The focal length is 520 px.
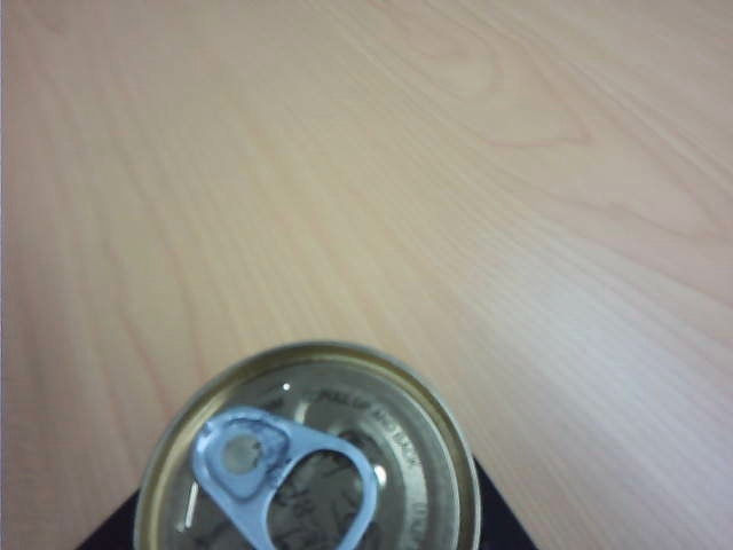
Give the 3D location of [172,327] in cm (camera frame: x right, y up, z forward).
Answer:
(-8.1, -2.2, 21.1)

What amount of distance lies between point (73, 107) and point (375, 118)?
0.18m

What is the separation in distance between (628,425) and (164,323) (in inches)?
6.89

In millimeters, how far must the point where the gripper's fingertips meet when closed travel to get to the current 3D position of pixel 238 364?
26

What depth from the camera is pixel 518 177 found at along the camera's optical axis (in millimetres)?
240

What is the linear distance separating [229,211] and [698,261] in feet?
0.66

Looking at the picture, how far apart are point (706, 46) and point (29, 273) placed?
0.36 metres

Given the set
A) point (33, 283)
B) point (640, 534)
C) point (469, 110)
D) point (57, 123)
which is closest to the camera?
point (640, 534)

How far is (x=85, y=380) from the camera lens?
20.0 cm

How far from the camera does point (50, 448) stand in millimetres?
185

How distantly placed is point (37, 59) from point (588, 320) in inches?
14.92

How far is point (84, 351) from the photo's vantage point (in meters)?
0.21

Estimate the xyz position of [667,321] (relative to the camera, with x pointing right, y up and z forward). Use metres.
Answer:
(0.107, -0.017, 0.190)

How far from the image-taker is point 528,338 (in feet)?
0.63

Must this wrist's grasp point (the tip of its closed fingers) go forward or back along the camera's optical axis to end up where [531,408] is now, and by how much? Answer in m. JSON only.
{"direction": "forward", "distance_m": 0.081}

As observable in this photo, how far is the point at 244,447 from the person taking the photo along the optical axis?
0.09 metres

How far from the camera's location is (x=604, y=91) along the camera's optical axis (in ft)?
0.88

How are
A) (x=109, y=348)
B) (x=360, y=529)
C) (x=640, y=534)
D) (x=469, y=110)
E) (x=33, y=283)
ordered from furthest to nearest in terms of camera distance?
1. (x=469, y=110)
2. (x=33, y=283)
3. (x=109, y=348)
4. (x=640, y=534)
5. (x=360, y=529)

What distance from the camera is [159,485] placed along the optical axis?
0.284 ft

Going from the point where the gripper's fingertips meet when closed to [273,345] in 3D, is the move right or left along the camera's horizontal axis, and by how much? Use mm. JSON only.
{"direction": "left", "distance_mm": 30}

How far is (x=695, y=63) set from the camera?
27.5cm

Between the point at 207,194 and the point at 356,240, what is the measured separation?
0.08 meters

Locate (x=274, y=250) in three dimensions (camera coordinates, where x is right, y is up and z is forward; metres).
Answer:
(-0.044, 0.010, 0.230)

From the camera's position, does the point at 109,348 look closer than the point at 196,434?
No

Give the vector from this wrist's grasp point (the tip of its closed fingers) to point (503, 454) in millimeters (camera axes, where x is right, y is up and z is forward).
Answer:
(51, -21, 73)

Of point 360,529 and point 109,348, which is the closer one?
point 360,529

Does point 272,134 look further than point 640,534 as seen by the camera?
Yes
